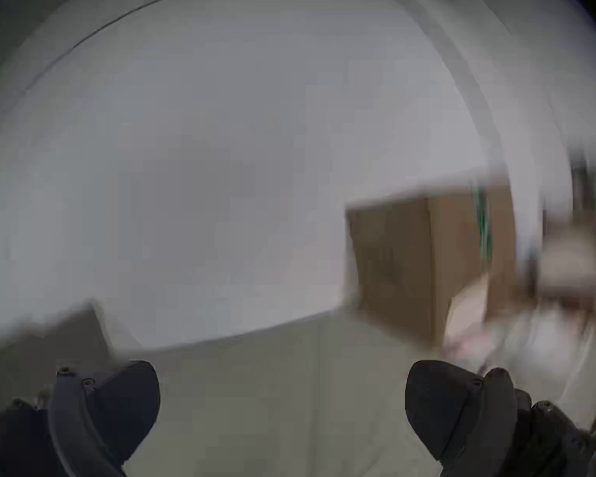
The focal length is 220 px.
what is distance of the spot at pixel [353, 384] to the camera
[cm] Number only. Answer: 54.9
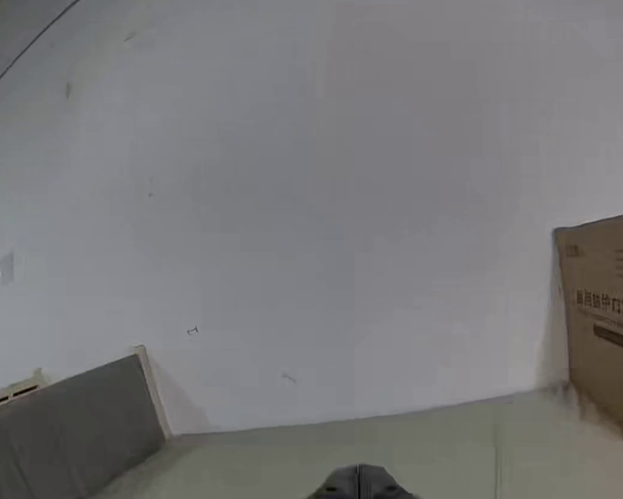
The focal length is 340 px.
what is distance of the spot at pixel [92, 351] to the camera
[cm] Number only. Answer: 132.8
